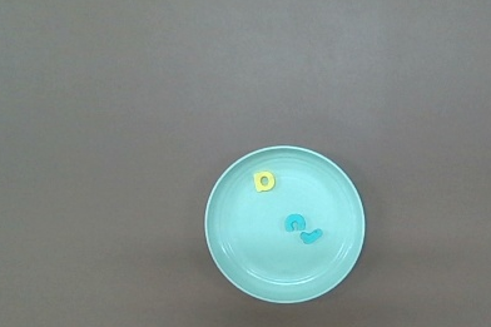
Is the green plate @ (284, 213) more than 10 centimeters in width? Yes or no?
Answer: Yes.
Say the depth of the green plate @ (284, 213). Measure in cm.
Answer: About 61.6 centimeters.
